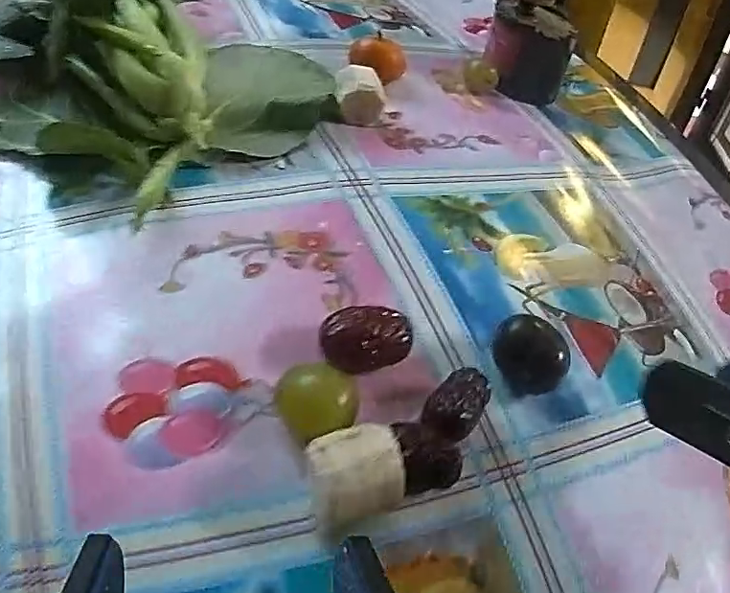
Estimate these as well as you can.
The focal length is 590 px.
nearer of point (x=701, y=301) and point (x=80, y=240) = point (x=80, y=240)
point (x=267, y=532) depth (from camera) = 14.8 cm
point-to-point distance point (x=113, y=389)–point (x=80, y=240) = 7.0 cm
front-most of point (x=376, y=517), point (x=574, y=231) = point (x=376, y=517)
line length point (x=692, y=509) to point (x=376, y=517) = 12.2 cm
